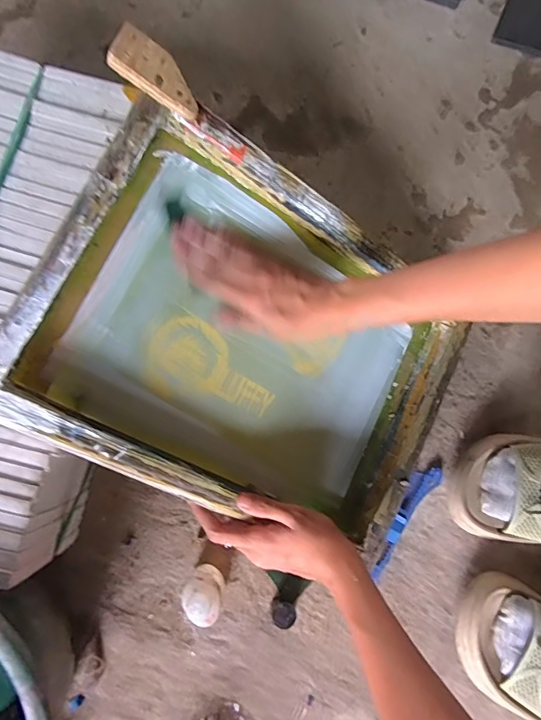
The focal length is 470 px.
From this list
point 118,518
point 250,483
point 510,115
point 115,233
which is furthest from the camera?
point 510,115

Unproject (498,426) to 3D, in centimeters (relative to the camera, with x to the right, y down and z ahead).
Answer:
(25.2, 7.4, 52.2)

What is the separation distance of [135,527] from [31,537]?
130 millimetres

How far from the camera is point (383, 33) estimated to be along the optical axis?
0.604 metres

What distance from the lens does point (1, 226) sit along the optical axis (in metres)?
0.399

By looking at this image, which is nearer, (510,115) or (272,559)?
(272,559)

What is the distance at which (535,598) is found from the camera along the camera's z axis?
454mm

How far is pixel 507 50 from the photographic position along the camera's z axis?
23.79 inches

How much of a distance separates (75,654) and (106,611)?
0.140 feet

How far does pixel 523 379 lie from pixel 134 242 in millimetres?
439

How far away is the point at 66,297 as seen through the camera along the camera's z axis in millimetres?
368

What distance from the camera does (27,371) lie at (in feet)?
1.173

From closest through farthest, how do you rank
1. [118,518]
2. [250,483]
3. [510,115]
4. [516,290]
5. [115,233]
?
[516,290] → [115,233] → [250,483] → [118,518] → [510,115]

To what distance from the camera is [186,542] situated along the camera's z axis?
0.486 metres

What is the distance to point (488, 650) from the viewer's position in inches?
17.52

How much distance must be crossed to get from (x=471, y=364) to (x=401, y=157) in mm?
268

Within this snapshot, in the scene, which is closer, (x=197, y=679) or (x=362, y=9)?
(x=197, y=679)

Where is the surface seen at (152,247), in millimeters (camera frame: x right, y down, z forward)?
(-102, -97, 398)

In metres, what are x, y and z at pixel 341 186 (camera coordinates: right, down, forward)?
(0.086, -0.212, 0.567)

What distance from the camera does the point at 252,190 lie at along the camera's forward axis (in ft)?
1.408

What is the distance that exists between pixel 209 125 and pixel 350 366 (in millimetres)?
262

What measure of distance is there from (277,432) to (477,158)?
42.7 centimetres
